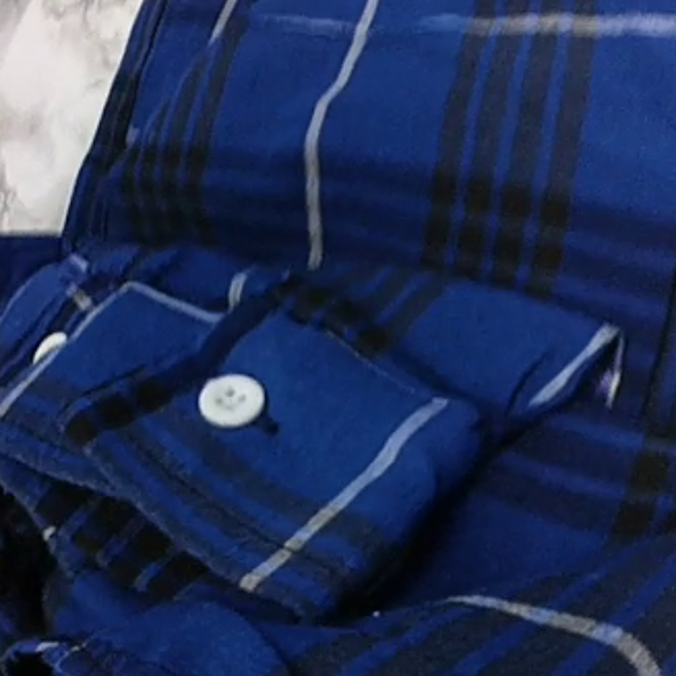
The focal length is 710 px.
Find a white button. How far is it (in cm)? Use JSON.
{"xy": [232, 400], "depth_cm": 14.9}
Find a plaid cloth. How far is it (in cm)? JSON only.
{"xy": [511, 162], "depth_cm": 15.2}
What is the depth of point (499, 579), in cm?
13.7
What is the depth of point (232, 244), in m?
0.200
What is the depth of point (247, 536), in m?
0.131
